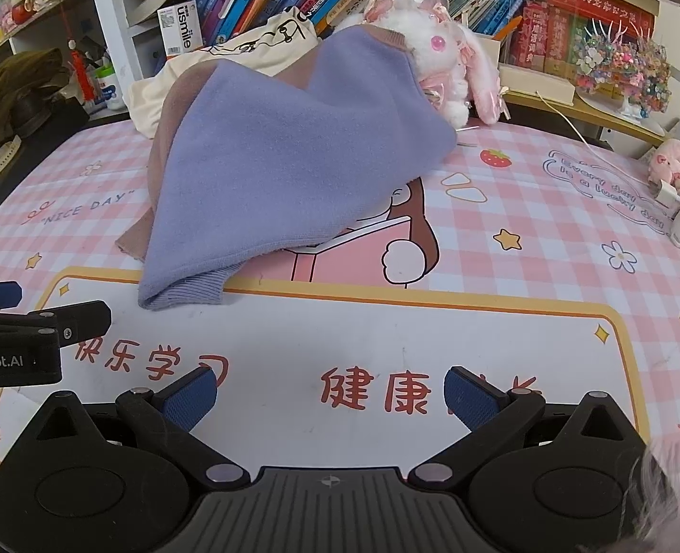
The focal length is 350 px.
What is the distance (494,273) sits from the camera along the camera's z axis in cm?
25.3

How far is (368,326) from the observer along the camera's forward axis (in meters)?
0.23

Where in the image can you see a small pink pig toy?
(674, 163)

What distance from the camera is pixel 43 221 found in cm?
33.9

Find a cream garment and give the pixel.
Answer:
(245, 58)

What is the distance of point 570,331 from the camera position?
8.46 inches

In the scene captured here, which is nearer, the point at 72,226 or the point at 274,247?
the point at 274,247

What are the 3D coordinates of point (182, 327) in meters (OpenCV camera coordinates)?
(-0.110, 0.036, 0.231)

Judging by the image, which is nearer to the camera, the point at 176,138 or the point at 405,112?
the point at 176,138

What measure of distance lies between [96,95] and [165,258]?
58.2 centimetres

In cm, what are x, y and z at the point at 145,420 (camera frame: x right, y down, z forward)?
(-4.5, 3.4, 6.9)

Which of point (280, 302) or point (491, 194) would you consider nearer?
point (280, 302)

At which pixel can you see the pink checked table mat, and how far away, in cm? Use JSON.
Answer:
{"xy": [531, 235], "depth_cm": 27.9}

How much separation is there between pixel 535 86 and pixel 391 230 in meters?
0.36

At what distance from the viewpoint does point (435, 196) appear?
0.32 m

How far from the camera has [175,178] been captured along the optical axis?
27.3 cm

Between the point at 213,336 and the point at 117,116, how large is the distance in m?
0.61

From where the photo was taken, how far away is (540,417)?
7.7 cm

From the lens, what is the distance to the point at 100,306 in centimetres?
15.2

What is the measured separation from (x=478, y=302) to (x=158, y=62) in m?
0.66
